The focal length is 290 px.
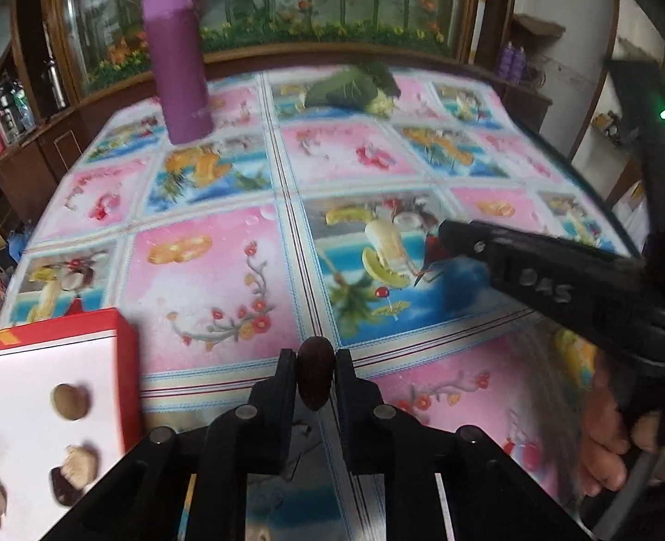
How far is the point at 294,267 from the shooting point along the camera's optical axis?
0.621 feet

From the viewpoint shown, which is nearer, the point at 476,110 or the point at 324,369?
the point at 324,369

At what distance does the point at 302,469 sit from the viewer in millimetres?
115

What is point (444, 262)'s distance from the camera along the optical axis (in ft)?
0.660

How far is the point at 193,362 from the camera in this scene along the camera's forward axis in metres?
0.144

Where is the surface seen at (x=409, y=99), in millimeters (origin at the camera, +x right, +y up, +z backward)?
(133, 288, -408)

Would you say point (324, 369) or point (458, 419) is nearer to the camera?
point (324, 369)

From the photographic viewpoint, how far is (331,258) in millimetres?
196

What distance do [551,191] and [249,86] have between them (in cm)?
47.8

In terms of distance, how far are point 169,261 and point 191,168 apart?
0.129m

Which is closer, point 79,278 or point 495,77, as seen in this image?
point 79,278

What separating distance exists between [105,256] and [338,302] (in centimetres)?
19.9

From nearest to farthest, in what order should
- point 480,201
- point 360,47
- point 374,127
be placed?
1. point 480,201
2. point 374,127
3. point 360,47

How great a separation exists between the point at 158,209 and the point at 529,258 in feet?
0.880

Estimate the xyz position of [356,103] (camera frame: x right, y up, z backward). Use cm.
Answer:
(3.6, 23.3, -34.9)

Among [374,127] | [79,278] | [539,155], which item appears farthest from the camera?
[539,155]

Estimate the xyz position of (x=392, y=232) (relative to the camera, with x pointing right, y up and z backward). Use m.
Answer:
(0.046, 0.030, -0.215)

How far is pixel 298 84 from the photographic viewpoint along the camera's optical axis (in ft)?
1.267

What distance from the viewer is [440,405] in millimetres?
138

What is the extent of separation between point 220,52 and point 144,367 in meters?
1.212

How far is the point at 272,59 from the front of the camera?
886 millimetres

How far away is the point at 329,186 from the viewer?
0.803ft

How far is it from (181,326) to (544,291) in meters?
0.183
